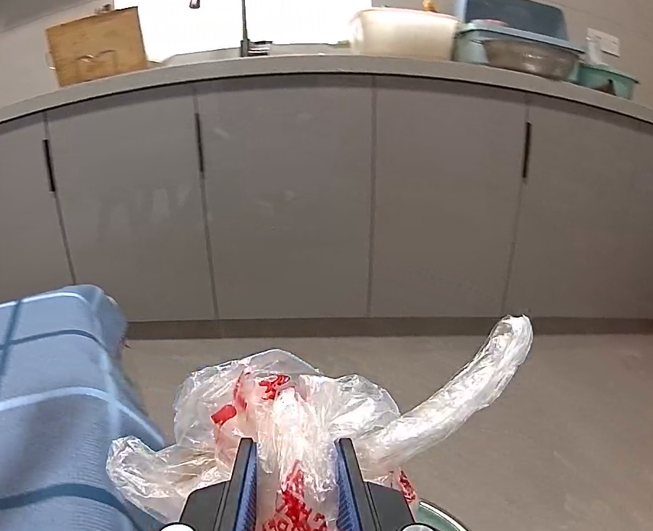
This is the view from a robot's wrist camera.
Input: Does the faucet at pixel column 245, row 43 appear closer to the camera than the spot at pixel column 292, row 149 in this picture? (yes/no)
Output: no
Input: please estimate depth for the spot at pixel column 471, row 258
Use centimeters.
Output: 120.8
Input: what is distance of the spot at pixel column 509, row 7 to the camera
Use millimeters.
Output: 1261
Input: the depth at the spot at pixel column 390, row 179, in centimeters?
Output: 111.8
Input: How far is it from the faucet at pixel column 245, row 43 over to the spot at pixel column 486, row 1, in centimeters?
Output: 81.7
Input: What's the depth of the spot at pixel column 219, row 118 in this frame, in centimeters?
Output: 104.1
